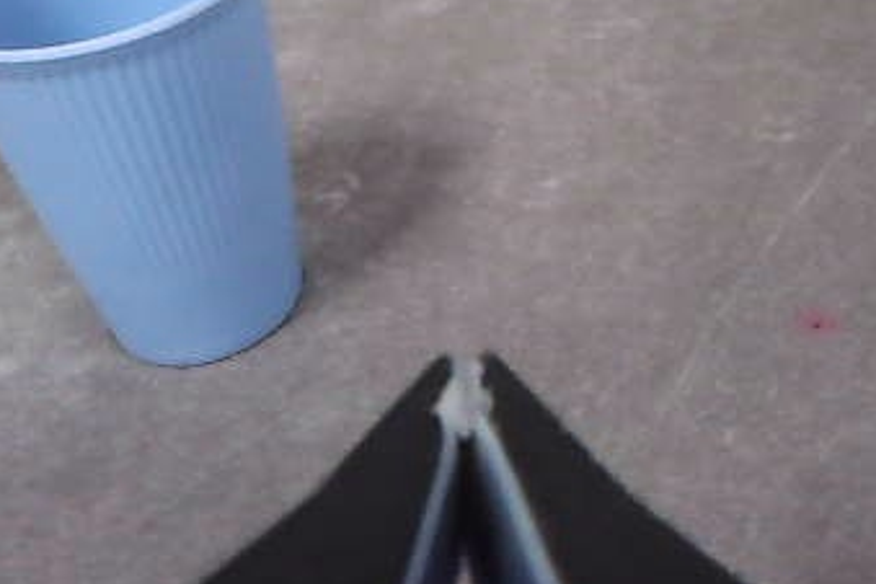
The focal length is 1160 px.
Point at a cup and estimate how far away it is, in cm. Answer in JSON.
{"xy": [104, 45], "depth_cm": 24.0}
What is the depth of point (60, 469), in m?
0.299
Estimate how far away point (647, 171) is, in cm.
36.2
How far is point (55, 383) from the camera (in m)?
0.326
